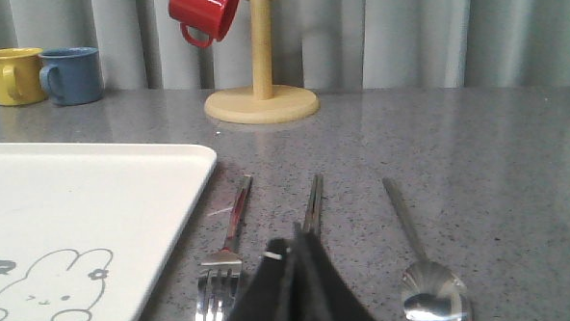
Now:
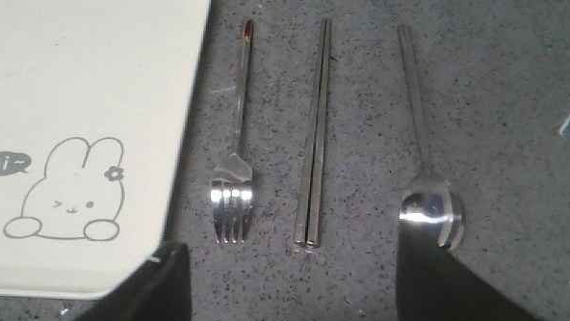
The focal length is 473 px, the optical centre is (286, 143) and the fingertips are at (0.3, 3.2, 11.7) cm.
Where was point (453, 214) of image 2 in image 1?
[461, 304]
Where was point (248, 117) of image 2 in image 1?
[242, 235]
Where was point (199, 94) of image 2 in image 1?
[196, 221]
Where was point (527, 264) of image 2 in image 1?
out of view
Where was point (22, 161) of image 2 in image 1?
[6, 266]
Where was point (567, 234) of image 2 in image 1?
out of view
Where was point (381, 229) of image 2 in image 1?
[382, 318]
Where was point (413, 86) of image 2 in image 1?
[402, 214]
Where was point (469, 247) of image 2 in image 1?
out of view
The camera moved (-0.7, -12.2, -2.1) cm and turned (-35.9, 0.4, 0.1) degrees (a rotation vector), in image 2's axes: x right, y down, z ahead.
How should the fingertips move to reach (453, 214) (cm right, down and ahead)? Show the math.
In image 1: (461, 304)
Lens distortion: small
With the camera's turn undone = (461, 304) rotated by (35.9, -0.4, -0.1) degrees = (456, -3)
Disparity in y = -3 − 214 = -217 px
Pixels from centre = -3 − 143 = -146 px
Depth = (focal length × move down − pixels from centre × move ahead) / disparity = (473 × (-12.2) − (-146) × (-2.1)) / (-217) = (-5770.6 − 306.6) / (-217) = -6077.2 / (-217) = 28.0 cm
Right of the camera = (x − centre x) × depth / focal length = (453 − 286) × 28.0 / 473 = 9.9 cm
Down from the camera = (y − centre y) × depth / focal length = (214 − 143) × 28.0 / 473 = 4.2 cm
From the fingertips = (right, down, depth) − fingertips = (9.9, 4.2, 28.0) − (0.3, 3.2, 11.7) = (9.6, 1.0, 16.3) cm
Between the fingers? no
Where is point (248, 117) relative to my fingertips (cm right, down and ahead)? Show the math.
In image 1: (242, 235)
Lens distortion: small
With the camera's turn undone = (242, 235) rotated by (35.9, -0.4, -0.1) degrees = (235, -76)
Disparity in y = -76 − 117 = -193 px
Pixels from centre = -76 − 143 = -219 px
Depth = (focal length × move down − pixels from centre × move ahead) / disparity = (473 × (-12.2) − (-219) × (-2.1)) / (-193) = (-5770.6 − 459.9) / (-193) = -6230.5 / (-193) = 32.3 cm
Right of the camera = (x − centre x) × depth / focal length = (248 − 286) × 32.3 / 473 = -2.6 cm
Down from the camera = (y − centre y) × depth / focal length = (117 − 143) × 32.3 / 473 = -1.8 cm
From the fingertips = (right, down, depth) − fingertips = (-2.6, -1.8, 32.3) − (0.3, 3.2, 11.7) = (-2.9, -5.0, 20.6) cm
Between the fingers? no
